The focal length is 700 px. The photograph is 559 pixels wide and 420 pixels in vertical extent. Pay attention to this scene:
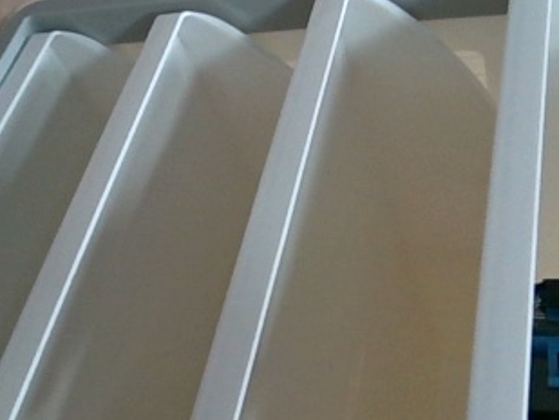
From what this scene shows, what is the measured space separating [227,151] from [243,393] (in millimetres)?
139

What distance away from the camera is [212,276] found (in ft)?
0.879

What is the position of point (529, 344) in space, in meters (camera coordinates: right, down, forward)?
(0.052, 0.028, 0.146)

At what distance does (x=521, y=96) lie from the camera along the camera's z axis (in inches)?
7.20

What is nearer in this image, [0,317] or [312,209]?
[312,209]

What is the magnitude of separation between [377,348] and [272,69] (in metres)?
0.117

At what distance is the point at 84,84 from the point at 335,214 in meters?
0.151

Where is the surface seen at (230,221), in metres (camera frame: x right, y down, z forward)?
(-0.020, 0.005, 0.281)

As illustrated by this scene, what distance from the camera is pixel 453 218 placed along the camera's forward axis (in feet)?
0.909

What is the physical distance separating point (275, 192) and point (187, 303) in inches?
3.00

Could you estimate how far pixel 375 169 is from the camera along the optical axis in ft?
0.841

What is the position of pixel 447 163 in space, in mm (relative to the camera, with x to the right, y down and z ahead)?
(64, -17, 267)

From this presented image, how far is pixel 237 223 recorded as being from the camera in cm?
28.6

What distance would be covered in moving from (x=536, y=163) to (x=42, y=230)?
205 millimetres

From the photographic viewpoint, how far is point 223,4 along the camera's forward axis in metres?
0.270

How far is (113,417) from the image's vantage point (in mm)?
217

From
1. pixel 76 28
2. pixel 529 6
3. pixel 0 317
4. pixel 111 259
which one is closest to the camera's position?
pixel 529 6

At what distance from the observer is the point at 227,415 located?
0.534 ft

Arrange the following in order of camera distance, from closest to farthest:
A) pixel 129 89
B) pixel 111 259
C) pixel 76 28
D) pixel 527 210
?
pixel 527 210, pixel 111 259, pixel 129 89, pixel 76 28

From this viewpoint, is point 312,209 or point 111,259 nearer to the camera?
point 312,209

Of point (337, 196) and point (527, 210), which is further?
point (337, 196)

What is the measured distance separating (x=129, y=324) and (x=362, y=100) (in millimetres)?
111

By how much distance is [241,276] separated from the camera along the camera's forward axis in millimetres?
183
